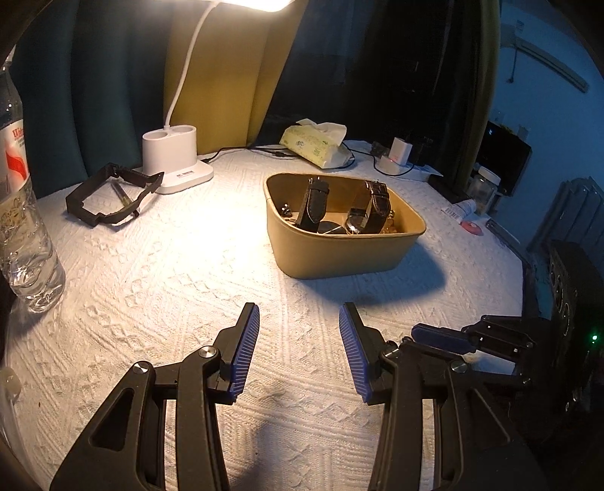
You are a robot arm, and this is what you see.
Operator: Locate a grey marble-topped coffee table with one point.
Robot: Not in this picture.
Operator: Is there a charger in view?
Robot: Yes.
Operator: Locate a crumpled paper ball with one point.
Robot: Not in this picture.
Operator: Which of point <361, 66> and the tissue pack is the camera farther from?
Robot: point <361, 66>
